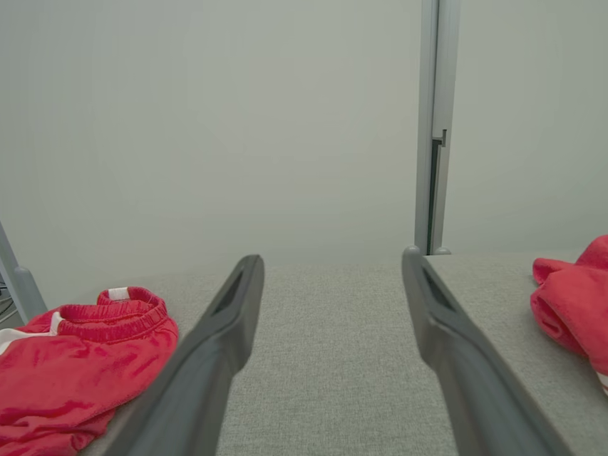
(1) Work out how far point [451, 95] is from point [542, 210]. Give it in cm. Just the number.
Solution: 31.9
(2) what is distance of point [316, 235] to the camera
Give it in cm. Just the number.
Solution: 79.5
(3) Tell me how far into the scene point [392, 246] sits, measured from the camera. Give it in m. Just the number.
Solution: 0.786
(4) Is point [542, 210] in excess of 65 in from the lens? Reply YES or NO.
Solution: NO
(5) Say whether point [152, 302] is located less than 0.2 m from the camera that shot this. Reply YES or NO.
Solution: NO
